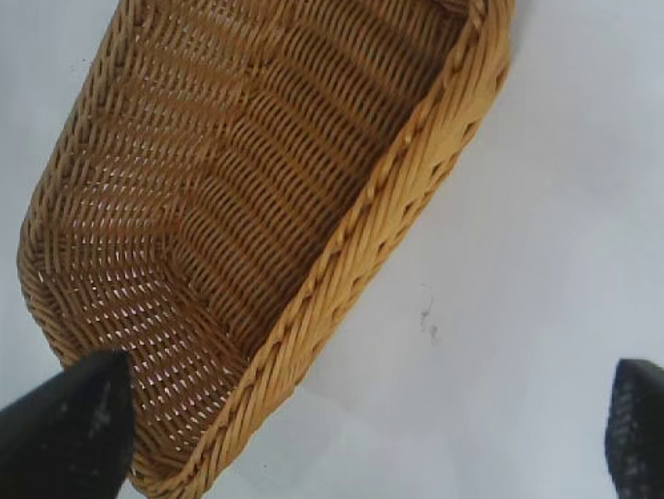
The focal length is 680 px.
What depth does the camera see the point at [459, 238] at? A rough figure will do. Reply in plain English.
The camera sees the point at [459, 238] at a depth of 31 cm.

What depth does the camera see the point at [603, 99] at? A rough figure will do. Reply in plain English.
The camera sees the point at [603, 99] at a depth of 27 cm.

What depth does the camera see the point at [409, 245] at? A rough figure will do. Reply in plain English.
The camera sees the point at [409, 245] at a depth of 32 cm.

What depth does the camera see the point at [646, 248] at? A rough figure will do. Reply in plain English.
The camera sees the point at [646, 248] at a depth of 26 cm.

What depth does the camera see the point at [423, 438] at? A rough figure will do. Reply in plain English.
The camera sees the point at [423, 438] at a depth of 32 cm.

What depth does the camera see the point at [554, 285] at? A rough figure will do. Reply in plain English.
The camera sees the point at [554, 285] at a depth of 28 cm.

